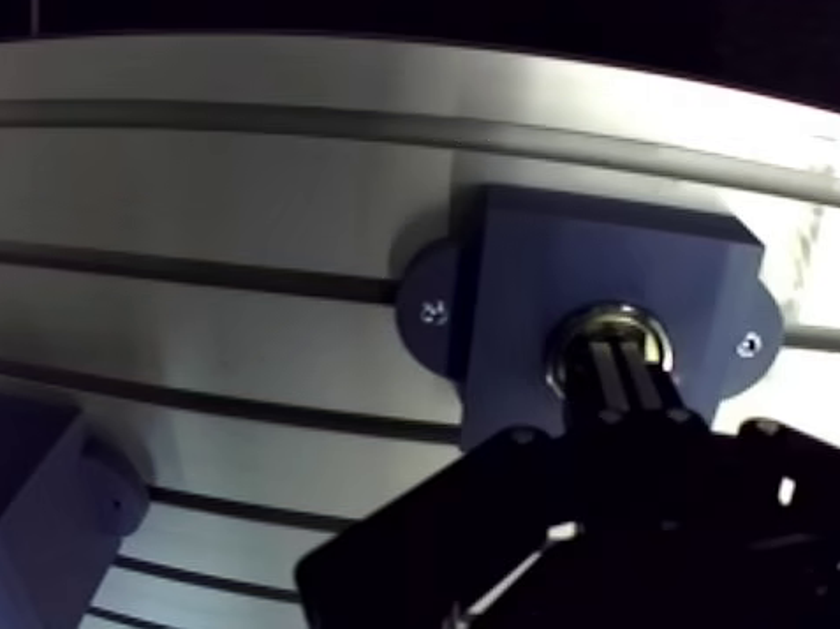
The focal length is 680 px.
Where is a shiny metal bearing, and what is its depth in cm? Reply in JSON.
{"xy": [613, 325], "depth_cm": 17.5}
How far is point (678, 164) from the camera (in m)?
0.19
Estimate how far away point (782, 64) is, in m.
0.18
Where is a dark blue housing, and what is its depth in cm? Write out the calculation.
Pixel: (508, 293)
Edge pixels: (397, 326), (763, 283)
Size in the image = sqrt((763 - 397)^2 + (326 - 283)^2) = 369 px
Actual size ≈ 10.4 cm
Distance from the camera = focal length * actual size / size in the image = 680 * 10.4 / 369 = 19.2 cm
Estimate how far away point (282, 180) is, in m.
0.19
